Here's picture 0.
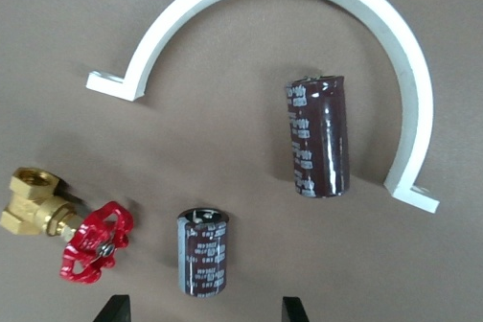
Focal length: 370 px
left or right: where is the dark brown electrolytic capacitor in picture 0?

right

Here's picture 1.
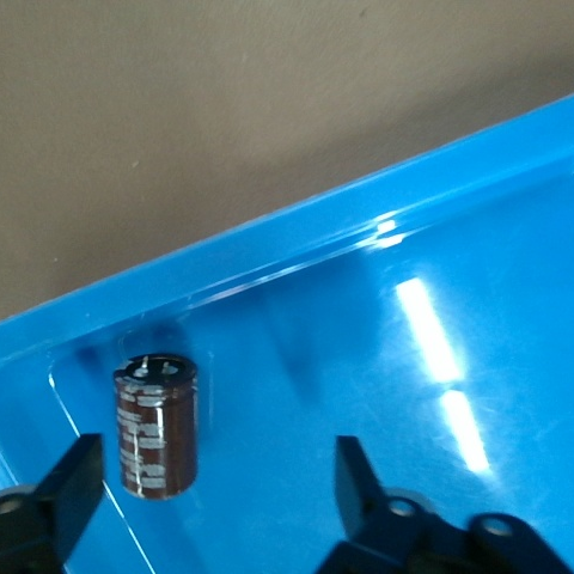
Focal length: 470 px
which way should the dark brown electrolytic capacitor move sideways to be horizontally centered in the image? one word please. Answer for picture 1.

right

